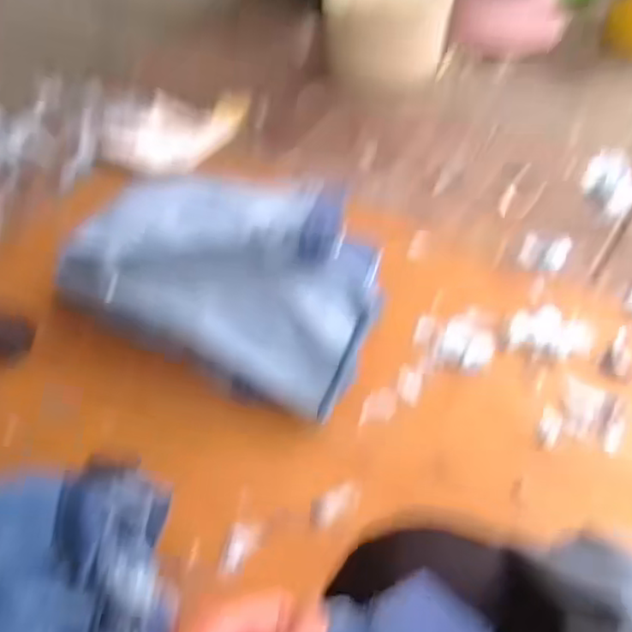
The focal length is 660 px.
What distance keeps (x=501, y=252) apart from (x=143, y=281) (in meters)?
0.599

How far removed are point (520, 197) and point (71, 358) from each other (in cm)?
85.6

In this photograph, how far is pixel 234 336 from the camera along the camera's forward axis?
93.5 cm

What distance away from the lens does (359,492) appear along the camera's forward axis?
85.1 cm

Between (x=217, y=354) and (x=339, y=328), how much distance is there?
183 millimetres

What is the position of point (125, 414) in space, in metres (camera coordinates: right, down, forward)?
(-0.281, 0.146, 0.980)

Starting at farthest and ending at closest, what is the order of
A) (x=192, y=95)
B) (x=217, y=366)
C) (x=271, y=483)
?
(x=192, y=95) → (x=217, y=366) → (x=271, y=483)

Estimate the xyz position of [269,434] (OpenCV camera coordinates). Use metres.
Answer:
(-0.065, 0.165, 0.924)

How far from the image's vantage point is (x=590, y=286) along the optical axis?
106.3 cm

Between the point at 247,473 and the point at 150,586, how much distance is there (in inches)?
7.10

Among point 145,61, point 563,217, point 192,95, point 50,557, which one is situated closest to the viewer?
point 50,557

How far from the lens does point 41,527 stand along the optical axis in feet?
2.526

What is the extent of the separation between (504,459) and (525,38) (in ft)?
4.309

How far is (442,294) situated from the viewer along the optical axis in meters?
1.068

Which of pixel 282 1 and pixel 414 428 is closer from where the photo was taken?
pixel 414 428

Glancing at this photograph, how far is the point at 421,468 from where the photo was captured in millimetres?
862

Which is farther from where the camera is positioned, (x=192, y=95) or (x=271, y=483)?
(x=192, y=95)

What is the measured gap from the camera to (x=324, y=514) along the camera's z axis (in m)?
0.837

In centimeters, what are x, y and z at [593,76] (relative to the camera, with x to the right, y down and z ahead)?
(66.4, -57.2, 158.8)

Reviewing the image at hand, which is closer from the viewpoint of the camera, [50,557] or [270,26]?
[50,557]

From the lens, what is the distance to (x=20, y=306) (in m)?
1.133

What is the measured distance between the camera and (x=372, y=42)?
1502 millimetres

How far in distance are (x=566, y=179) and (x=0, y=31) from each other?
1875mm
